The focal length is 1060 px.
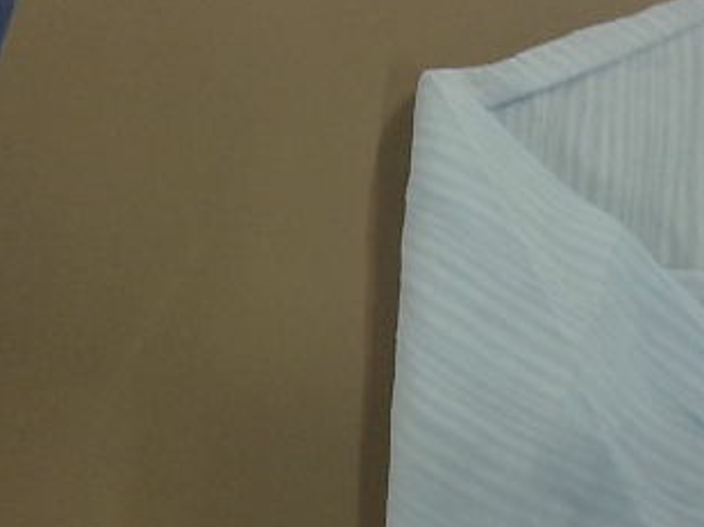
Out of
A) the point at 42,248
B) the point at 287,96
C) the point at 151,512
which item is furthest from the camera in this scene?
the point at 287,96

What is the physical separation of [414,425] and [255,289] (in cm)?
6.2

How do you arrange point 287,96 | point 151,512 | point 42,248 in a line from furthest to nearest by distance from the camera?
point 287,96, point 42,248, point 151,512

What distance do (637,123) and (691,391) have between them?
0.089 metres

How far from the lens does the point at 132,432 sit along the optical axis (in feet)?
0.978

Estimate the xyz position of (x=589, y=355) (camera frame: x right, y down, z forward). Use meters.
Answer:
(0.071, 0.028, 0.313)

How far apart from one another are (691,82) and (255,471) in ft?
0.624

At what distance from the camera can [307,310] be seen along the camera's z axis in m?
0.314

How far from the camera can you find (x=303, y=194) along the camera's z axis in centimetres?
32.6

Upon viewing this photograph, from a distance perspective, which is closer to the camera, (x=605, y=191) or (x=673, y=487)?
(x=673, y=487)

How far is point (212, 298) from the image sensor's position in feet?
1.027

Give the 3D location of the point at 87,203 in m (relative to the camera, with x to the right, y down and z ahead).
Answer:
(-0.079, -0.018, 0.320)

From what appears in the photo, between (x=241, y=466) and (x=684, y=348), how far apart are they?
0.137 metres

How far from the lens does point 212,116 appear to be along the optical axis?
0.332 metres

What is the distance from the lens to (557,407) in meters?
0.307

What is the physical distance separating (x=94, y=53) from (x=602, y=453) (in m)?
0.198

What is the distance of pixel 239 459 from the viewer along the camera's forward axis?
0.298 m

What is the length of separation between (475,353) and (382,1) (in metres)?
0.123

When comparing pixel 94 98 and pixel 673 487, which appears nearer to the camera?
pixel 673 487

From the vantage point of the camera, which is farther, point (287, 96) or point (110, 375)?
point (287, 96)

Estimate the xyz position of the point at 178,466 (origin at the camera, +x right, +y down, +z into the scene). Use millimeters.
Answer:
(-48, 57, 296)

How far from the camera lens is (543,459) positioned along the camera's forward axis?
0.989 ft

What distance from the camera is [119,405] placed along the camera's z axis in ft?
0.985
